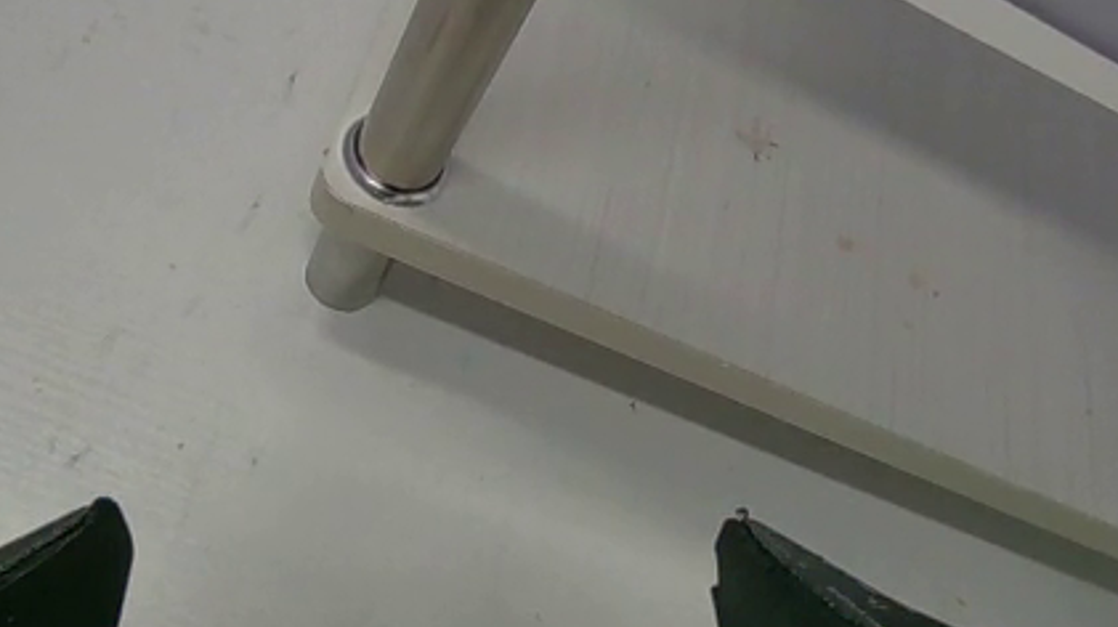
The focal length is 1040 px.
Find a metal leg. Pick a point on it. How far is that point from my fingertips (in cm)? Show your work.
Where the fingertips would meet: at (416, 537), depth ≈ 14.9 cm
Metal leg: at (346, 274), depth ≈ 32.6 cm
Ahead = object depth − fingertip depth = 32.6 − 14.9 = 17.7 cm
Right of the fingertips ≈ -2.9 cm
Down from the fingertips ≈ -6.1 cm
Distance = √(ahead² + right² + down²) = √(17.7² + (-2.9)² + (-6.1)²) = 18.9 cm
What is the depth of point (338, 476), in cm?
31.9
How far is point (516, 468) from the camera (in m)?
0.341
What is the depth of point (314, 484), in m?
0.315
